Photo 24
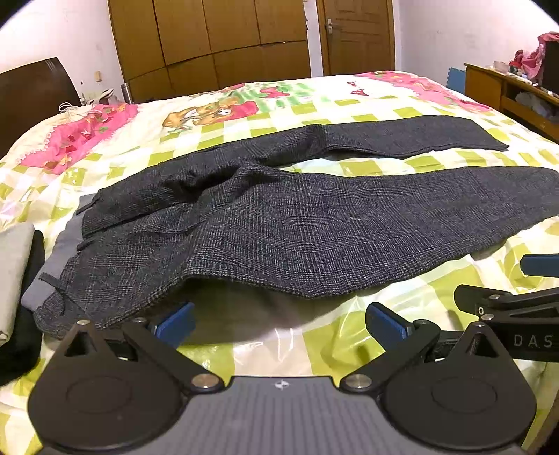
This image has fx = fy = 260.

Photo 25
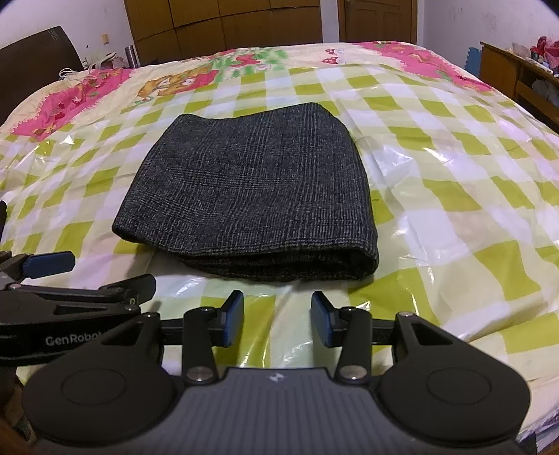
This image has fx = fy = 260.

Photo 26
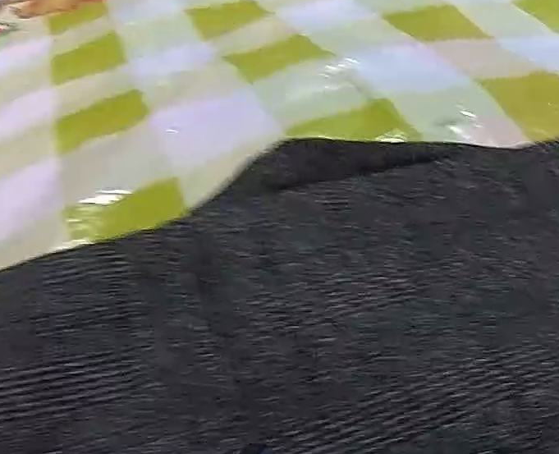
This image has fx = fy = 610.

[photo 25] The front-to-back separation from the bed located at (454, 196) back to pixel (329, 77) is 24.6 centimetres.
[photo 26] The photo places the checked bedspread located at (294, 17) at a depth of 41.8 centimetres.
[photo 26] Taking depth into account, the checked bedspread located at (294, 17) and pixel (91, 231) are 23.7 centimetres apart.
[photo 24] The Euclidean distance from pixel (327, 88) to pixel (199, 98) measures 57.4 centimetres.
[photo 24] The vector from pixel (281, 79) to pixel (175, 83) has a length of 94.2 centimetres.
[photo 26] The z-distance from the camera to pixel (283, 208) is 23.0 centimetres.
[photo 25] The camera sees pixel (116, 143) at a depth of 40.3 centimetres.
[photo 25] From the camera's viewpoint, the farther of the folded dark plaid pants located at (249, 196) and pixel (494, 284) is the folded dark plaid pants located at (249, 196).
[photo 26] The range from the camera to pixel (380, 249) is 21.3 centimetres.
